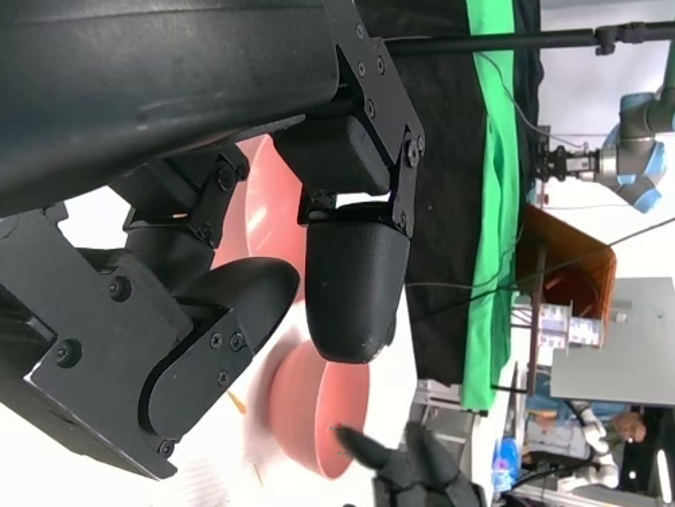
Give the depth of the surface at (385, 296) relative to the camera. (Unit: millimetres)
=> 137 millimetres.
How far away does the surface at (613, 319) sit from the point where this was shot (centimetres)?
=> 157.6 centimetres.
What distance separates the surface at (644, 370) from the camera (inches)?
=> 55.7 inches.
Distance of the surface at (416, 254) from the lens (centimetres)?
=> 102.4 centimetres.
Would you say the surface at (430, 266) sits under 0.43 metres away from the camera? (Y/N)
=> N.
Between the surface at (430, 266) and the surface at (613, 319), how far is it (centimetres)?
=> 86.5 centimetres.
